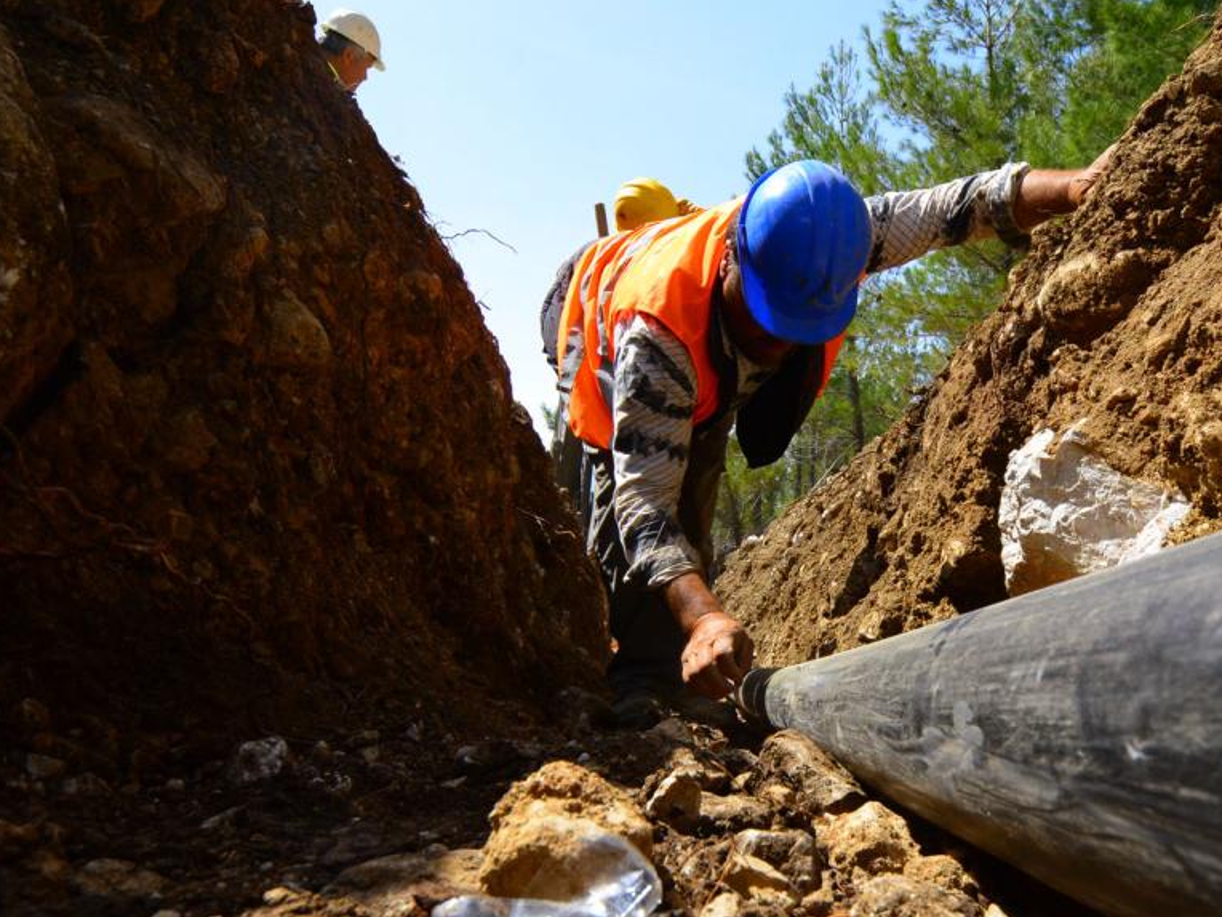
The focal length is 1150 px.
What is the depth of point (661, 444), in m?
1.64
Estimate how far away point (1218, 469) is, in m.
1.42
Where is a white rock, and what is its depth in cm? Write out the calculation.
Position in the image: (1075, 514)
Endpoints: (1000, 514), (1190, 509)
Size in the image = sqrt((1190 - 1000)^2 + (514 - 509)^2) = 190 px
Real size ≈ 26.4 cm
Depth = focal length * real size / size in the image = 1150 * 26.4 / 190 = 159.8 cm
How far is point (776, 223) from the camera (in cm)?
161.5
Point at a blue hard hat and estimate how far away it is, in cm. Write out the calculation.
Position in the image: (803, 252)
Endpoints: (802, 344), (803, 162)
Size in the image = sqrt((803 - 802)^2 + (344 - 162)^2) = 182 px
Real size ≈ 25.9 cm
Depth = focal length * real size / size in the image = 1150 * 25.9 / 182 = 163.7 cm
